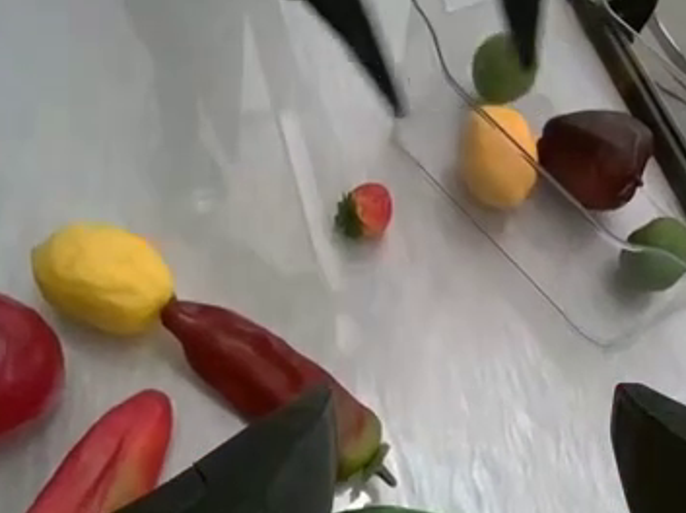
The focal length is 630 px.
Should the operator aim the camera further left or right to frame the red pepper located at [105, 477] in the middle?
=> left
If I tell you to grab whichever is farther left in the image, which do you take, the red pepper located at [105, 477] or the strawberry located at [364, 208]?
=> the red pepper
